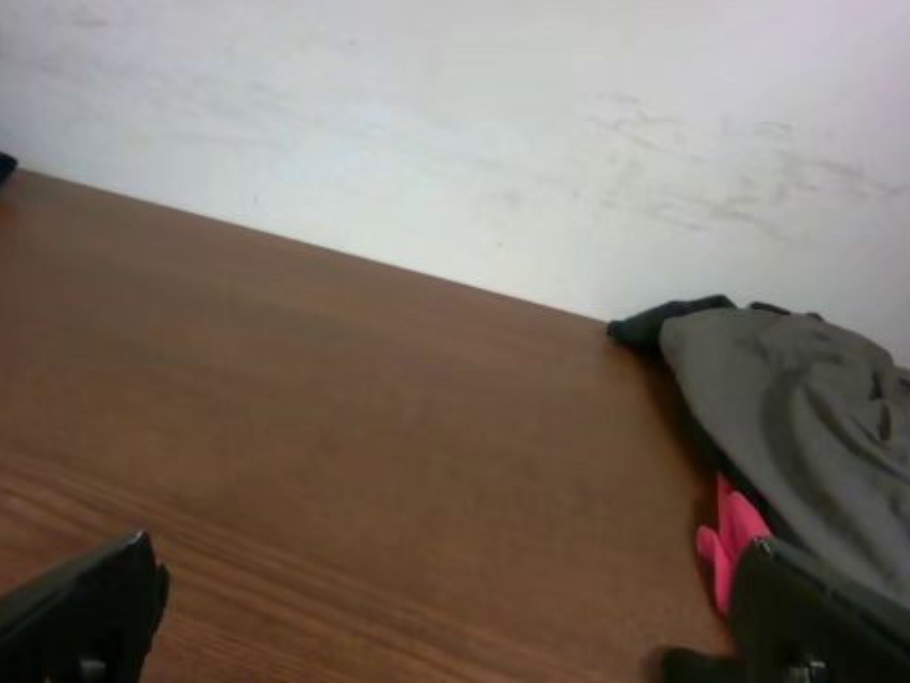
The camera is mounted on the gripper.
tool tip to the grey cloth @ column 899, row 465 - 410 millimetres
